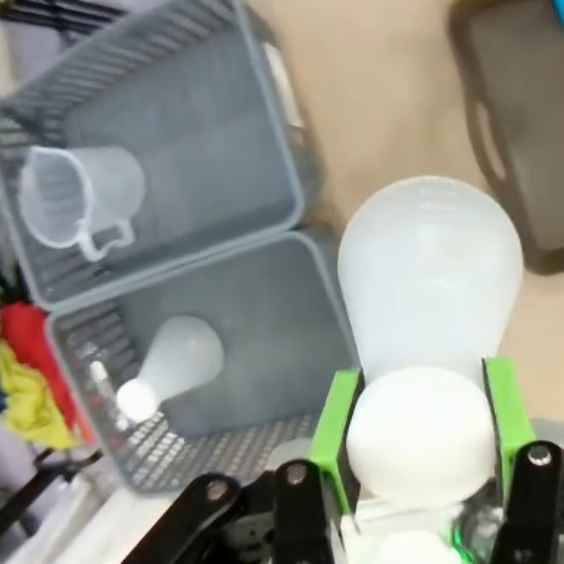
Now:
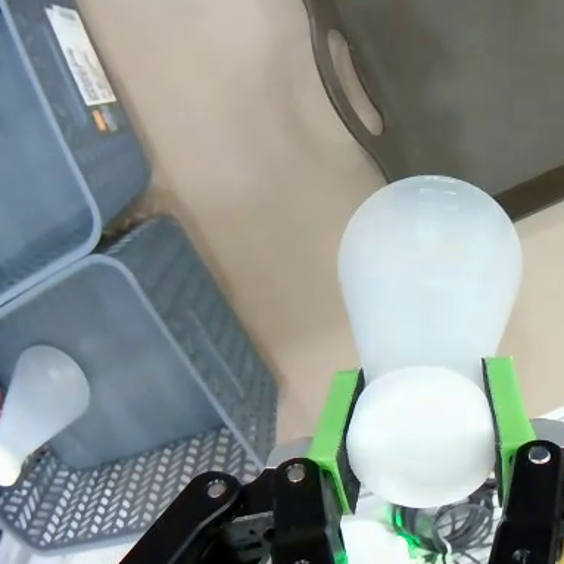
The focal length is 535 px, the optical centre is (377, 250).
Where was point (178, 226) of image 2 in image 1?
[336, 232]
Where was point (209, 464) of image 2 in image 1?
hidden
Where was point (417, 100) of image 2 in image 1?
[535, 160]
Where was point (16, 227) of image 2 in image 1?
[191, 213]
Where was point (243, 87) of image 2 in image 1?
[405, 132]
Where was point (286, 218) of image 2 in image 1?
hidden
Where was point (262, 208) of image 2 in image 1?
hidden
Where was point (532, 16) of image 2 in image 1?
out of view
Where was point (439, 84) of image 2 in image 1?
[552, 150]
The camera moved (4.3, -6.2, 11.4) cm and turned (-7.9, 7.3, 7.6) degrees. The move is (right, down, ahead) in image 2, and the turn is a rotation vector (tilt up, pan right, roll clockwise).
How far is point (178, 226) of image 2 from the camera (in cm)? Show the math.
Same point in image 1: (336, 232)
Lens distortion: too large to triangulate
Depth: about 41.3 cm
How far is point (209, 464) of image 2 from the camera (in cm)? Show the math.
Same point in image 1: hidden, so can't triangulate
Depth: about 43.0 cm
